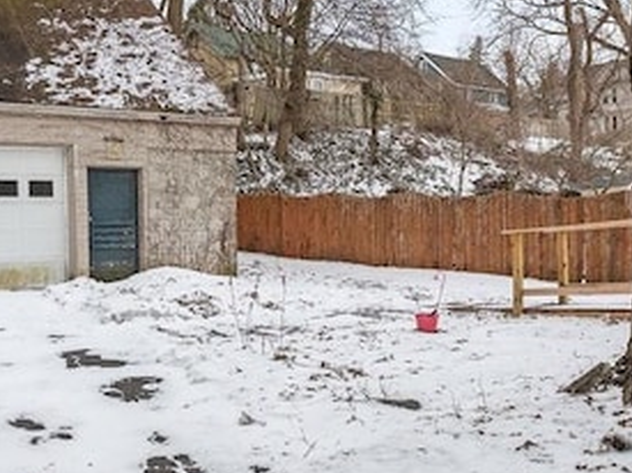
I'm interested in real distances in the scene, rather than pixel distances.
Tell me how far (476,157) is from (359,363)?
2237 centimetres

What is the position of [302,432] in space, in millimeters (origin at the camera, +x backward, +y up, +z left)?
(-4461, -1091, 67)

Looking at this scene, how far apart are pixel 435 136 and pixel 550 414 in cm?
2642

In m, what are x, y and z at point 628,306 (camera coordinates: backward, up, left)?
(-8.89, -0.80, -3.61)

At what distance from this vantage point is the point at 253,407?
5066 mm

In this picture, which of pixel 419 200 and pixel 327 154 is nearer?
pixel 419 200

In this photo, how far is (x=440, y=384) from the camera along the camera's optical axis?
17.7 feet

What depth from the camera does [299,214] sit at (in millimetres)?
18476

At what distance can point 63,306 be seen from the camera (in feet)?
32.1

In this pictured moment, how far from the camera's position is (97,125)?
39.8ft

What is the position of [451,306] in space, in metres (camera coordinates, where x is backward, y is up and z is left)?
(-9.99, -0.89, -1.75)

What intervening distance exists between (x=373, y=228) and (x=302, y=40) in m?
8.01

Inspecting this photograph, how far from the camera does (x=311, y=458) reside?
4.04 meters

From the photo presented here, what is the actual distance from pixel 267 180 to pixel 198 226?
388 inches

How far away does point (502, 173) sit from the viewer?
82.1ft

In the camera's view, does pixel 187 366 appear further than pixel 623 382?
Yes

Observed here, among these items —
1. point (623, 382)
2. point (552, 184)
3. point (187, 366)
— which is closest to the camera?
point (623, 382)

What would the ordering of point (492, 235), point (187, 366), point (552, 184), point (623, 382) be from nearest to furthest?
point (623, 382)
point (187, 366)
point (492, 235)
point (552, 184)

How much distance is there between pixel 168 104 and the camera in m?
12.8

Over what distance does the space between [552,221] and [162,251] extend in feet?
21.9

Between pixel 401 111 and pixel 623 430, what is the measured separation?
91.1 ft

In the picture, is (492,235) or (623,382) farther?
(492,235)

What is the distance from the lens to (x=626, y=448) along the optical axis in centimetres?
368
